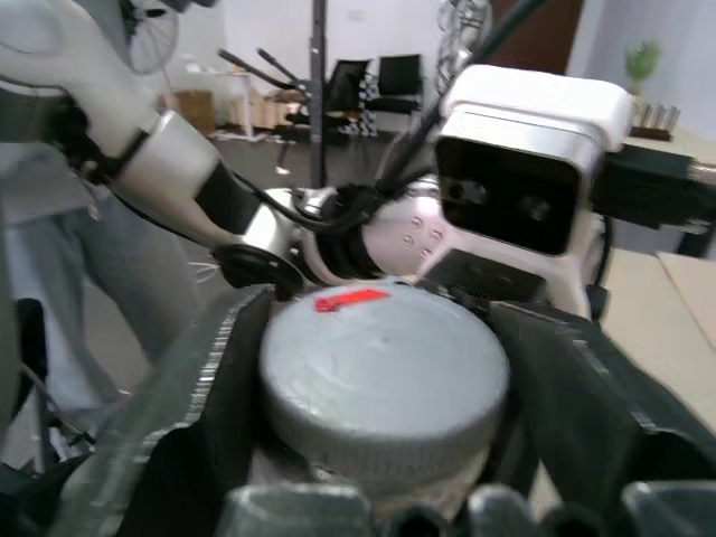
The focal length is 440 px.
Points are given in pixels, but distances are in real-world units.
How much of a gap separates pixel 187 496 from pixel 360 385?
31mm

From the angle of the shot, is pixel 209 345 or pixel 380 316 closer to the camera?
pixel 209 345

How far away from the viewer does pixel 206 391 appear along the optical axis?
0.203 ft

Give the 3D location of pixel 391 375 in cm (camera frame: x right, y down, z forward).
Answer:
(0.7, 1.9, 7.9)

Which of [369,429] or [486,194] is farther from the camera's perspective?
[486,194]

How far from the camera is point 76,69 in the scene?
0.761 feet

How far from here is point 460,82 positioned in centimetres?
12.9

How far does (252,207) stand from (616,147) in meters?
0.249

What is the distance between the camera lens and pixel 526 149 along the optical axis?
0.370ft

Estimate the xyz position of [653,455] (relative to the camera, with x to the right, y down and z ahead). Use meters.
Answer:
(0.042, 0.026, 0.061)

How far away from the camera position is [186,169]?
28.0 cm

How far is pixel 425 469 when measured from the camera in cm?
7.2

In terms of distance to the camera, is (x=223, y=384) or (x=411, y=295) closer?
(x=223, y=384)

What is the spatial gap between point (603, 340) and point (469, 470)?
32 millimetres

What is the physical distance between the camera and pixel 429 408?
7.4cm

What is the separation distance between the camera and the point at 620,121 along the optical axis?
0.107 metres

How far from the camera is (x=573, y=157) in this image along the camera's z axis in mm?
110

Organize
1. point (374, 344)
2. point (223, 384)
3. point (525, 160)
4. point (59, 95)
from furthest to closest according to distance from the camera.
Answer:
point (59, 95) > point (525, 160) > point (374, 344) > point (223, 384)

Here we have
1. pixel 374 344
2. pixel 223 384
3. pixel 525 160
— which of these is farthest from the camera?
pixel 525 160

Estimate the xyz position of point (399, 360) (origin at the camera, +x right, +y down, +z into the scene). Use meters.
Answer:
(0.009, 0.017, 0.083)

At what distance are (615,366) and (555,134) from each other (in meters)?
0.067

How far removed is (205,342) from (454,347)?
0.047 m

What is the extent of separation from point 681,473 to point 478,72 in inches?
4.28
